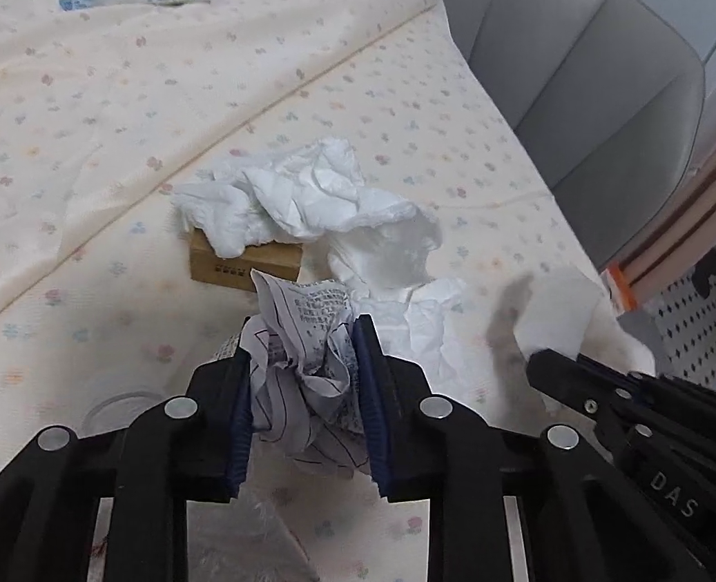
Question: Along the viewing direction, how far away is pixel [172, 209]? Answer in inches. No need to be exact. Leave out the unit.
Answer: 7

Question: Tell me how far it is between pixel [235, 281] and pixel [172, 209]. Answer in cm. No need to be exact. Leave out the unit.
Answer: 5

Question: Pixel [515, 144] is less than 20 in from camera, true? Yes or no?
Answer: Yes.

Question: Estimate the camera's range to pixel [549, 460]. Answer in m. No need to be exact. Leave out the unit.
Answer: 0.07

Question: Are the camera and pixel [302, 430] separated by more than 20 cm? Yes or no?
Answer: No.

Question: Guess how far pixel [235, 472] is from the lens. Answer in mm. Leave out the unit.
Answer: 71

